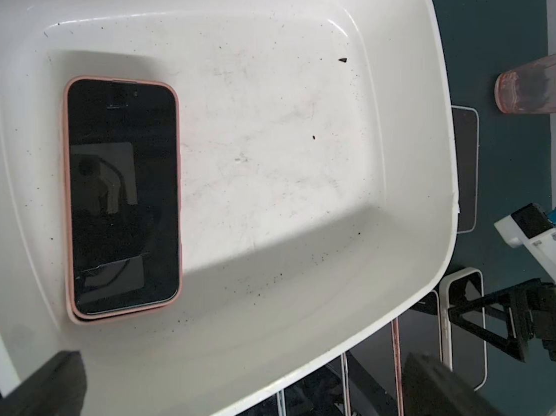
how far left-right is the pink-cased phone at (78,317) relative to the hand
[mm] 112 to the left
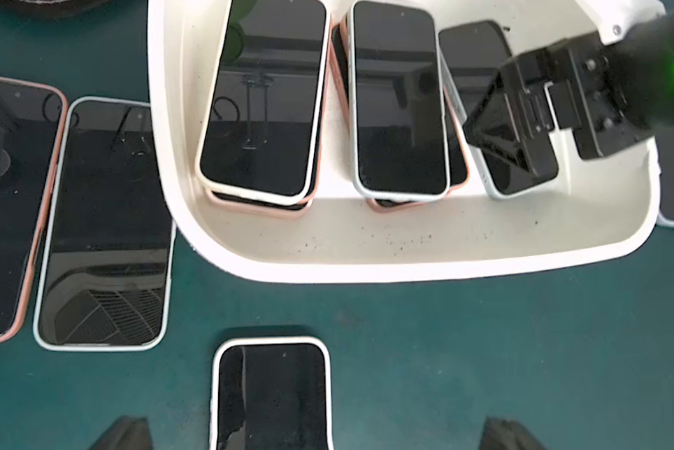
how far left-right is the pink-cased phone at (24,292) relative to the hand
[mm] 173 to the left
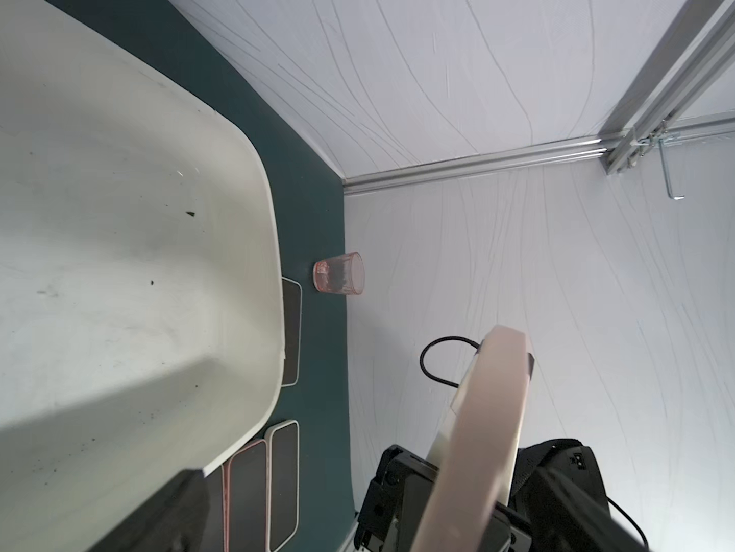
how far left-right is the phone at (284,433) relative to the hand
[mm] 123 to the left
